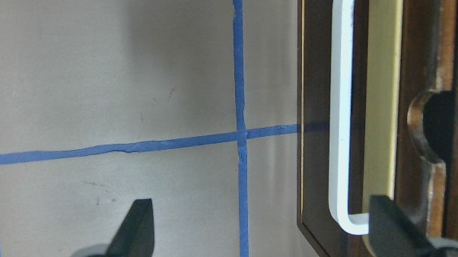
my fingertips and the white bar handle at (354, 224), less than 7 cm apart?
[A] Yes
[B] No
[B]
